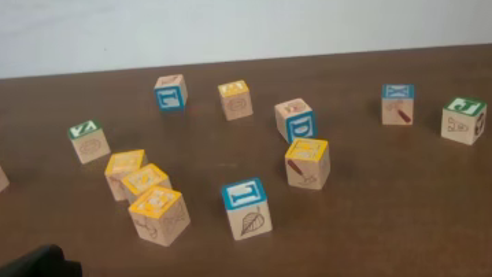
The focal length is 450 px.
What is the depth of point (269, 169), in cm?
41.4
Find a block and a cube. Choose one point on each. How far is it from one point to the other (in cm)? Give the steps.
Block: at (246, 205), depth ≈ 32.9 cm
Cube: at (462, 129), depth ≈ 41.4 cm
Offset in the image plane ≈ 20.1 cm
Depth offset = 41.4 − 32.9 = 8.5 cm
Distance = √(offset in the image plane² + depth offset²) = √(20.1² + 8.5²) = 21.8 cm
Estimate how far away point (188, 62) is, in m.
0.663
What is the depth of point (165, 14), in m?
0.630
